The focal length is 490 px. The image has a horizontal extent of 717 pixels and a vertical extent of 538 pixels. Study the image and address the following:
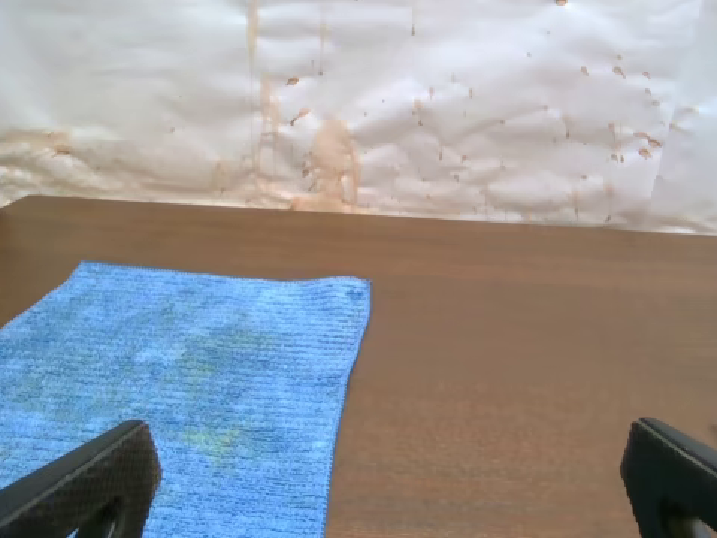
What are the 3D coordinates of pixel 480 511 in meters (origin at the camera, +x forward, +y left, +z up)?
(0.267, -0.068, -0.136)

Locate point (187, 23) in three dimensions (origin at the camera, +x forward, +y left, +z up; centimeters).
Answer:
(55.6, 19.3, 27.9)

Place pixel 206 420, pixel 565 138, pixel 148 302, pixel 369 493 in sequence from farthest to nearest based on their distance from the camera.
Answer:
pixel 565 138 → pixel 148 302 → pixel 206 420 → pixel 369 493

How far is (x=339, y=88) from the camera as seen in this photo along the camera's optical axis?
56.9 centimetres

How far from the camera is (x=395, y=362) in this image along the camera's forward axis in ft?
1.240

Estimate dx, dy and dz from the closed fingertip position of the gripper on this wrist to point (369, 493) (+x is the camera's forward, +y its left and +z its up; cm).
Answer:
(18.0, -0.2, -9.3)

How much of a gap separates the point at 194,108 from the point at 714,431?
0.606 metres

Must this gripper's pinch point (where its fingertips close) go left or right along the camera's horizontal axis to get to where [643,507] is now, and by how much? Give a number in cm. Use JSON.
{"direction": "right", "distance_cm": 4.5}

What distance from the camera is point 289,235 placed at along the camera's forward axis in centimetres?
57.5

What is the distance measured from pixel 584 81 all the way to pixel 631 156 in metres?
0.107

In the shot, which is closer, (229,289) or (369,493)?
(369,493)

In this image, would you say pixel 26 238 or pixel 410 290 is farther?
pixel 26 238

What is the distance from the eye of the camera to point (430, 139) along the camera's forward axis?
22.88 inches

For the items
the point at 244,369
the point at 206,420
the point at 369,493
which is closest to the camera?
the point at 369,493

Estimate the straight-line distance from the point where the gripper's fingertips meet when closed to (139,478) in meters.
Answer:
0.048

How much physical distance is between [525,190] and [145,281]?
0.442 metres

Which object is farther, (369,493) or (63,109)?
(63,109)

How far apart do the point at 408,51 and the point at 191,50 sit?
0.251m

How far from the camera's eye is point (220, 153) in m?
0.620

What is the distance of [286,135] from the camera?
1.969 ft

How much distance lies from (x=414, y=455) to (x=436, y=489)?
27mm

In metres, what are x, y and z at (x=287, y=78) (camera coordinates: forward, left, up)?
(0.570, 0.082, 0.223)

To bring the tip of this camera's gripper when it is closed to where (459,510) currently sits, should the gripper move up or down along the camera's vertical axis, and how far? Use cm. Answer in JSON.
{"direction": "down", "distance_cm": 9.9}

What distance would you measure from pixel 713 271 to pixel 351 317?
0.398 metres

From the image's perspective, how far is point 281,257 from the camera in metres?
0.525

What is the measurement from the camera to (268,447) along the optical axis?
30.2 centimetres

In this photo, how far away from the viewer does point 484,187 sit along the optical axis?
59.8 centimetres
